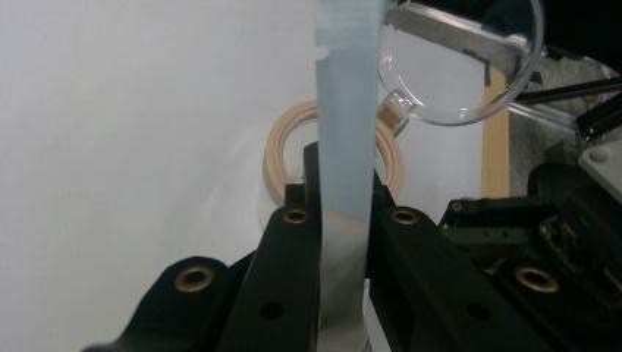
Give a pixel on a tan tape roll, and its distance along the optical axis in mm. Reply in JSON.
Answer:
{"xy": [280, 141], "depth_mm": 177}

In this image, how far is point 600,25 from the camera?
1102 millimetres

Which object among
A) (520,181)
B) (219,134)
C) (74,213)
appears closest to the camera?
(74,213)

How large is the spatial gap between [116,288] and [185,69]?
0.634 ft

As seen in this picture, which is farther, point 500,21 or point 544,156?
point 544,156

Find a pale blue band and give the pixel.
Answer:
(349, 110)

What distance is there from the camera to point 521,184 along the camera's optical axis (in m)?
1.156

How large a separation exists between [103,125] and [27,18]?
0.134 meters

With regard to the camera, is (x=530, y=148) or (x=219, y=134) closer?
(x=219, y=134)

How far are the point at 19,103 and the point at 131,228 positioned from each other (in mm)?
141

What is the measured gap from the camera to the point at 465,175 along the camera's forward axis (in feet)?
1.013

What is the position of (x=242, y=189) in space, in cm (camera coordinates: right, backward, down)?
(-5.5, -25.9, 1.1)

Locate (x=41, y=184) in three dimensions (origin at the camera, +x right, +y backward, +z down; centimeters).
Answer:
(-19.7, -23.1, 0.5)

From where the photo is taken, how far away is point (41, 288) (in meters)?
0.205

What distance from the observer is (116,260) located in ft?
0.722

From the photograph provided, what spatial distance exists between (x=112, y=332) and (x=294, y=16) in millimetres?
331

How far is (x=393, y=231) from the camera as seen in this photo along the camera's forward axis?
74 mm

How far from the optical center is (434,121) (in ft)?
0.564

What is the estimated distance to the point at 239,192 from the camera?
0.257 metres
